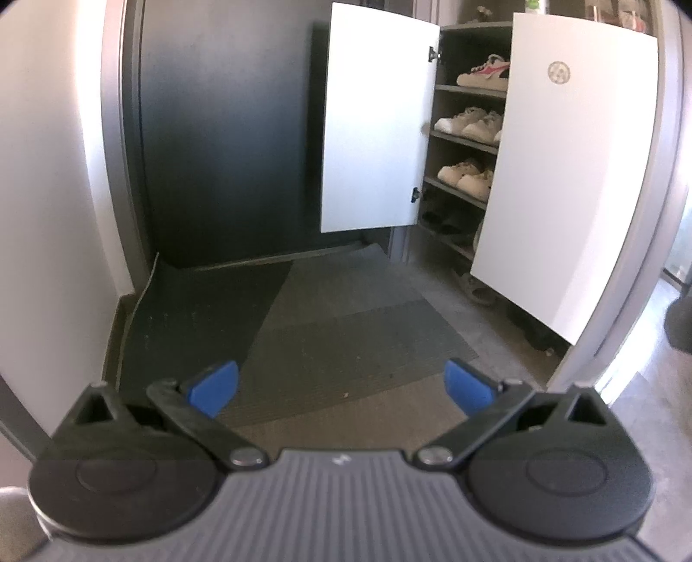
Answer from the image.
Query: How far from the camera would you say point (238,440) is?
Result: 7 centimeters
Query: Tell me: point (400,303) or point (74,232), which is nearer the camera?
Result: Point (74,232)
Query: Length of the straight line joining point (140,288) and point (162,163)?
Result: 45 centimeters
